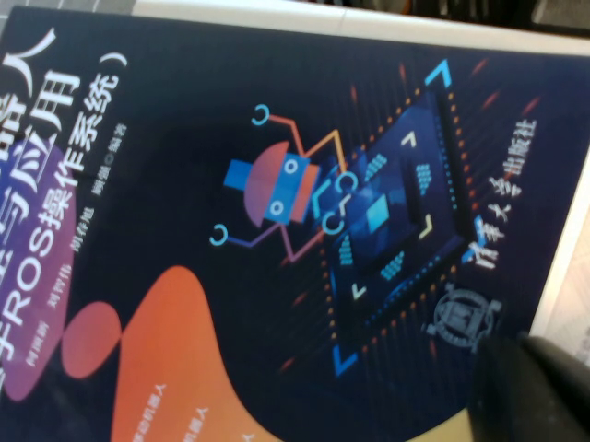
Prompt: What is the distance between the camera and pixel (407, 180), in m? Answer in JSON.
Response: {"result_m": 0.158}

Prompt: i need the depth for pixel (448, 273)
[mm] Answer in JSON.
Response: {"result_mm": 148}

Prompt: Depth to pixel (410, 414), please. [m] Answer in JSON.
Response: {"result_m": 0.146}

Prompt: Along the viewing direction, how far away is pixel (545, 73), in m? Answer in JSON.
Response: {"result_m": 0.146}

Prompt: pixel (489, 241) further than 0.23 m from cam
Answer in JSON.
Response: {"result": false}

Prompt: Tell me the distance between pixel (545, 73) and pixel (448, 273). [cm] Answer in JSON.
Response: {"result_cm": 5.8}

